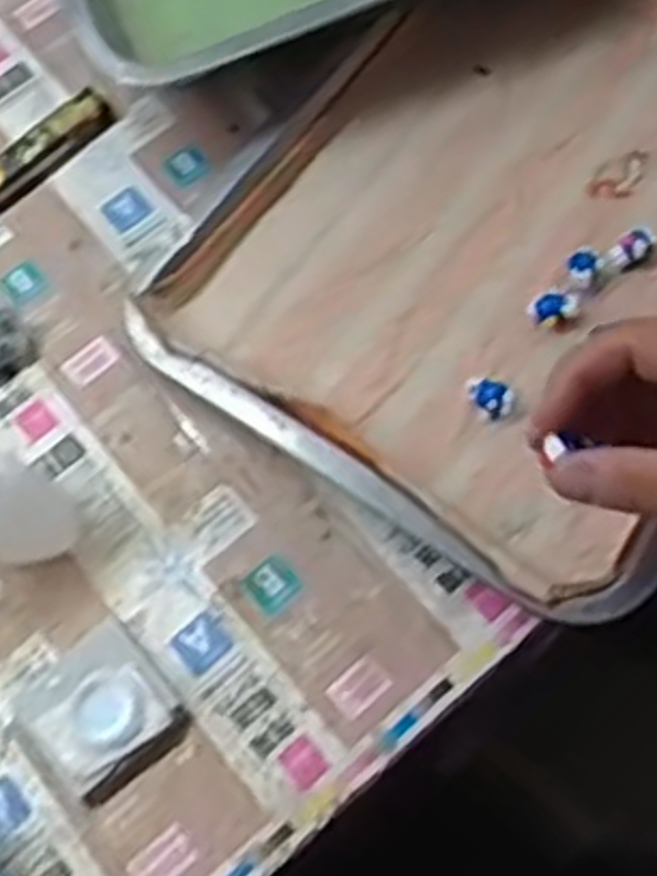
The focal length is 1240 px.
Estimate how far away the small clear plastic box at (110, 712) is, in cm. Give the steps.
Edges: (40, 761), (155, 664)
Physical size: about 5.8 cm
Size in pixels = sqrt((155 - 40)^2 + (761 - 664)^2) = 150 px
Depth = focal length * physical size / size in pixels = 1240 * 5.8 / 150 = 47.9 cm
